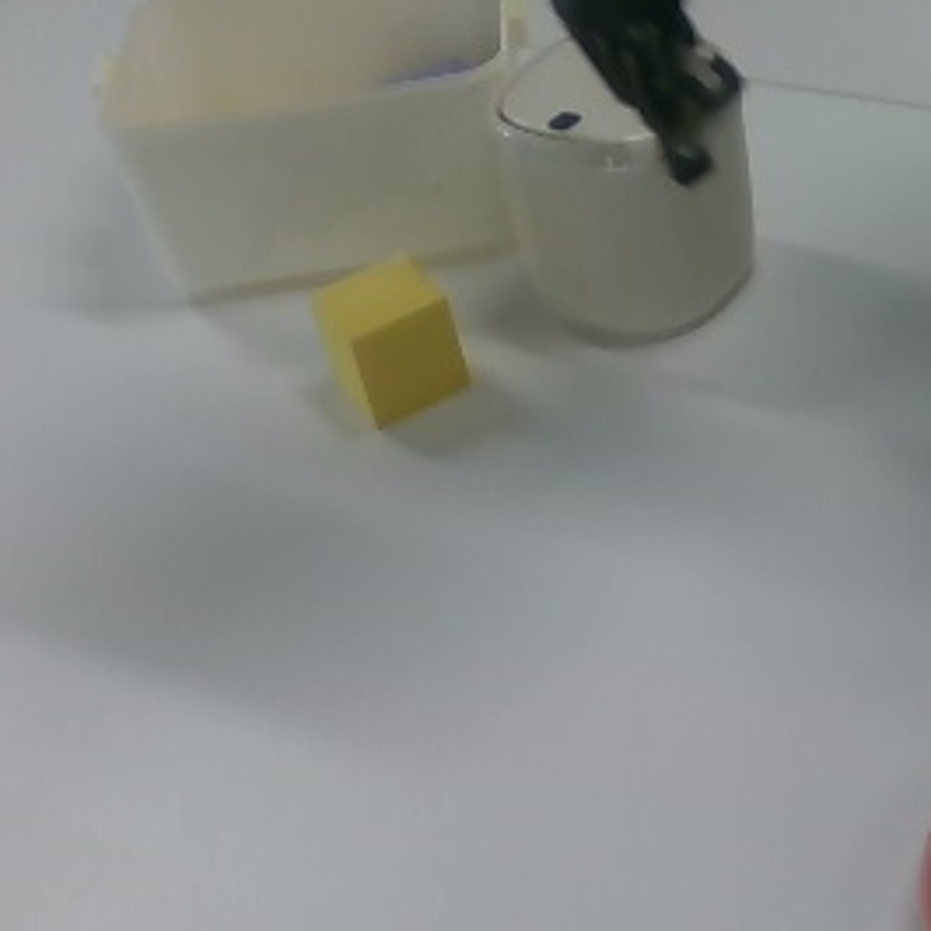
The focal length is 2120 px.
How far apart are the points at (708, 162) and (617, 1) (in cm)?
13.8
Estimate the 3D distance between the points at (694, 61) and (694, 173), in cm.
9.4
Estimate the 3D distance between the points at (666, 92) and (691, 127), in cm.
2.9
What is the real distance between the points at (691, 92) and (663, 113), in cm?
3.9
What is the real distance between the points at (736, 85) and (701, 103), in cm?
2.1
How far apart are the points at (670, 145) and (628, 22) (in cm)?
10.5
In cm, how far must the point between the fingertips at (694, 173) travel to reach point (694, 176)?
1.8
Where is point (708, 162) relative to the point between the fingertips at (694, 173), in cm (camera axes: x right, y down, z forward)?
0.8, -0.5, -1.5
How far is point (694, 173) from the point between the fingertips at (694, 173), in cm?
1.9
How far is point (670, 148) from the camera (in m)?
1.090
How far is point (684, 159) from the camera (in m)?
1.097
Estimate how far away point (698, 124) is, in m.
1.033
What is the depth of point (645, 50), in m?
1.030
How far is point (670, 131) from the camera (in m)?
1.074
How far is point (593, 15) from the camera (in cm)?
99.9
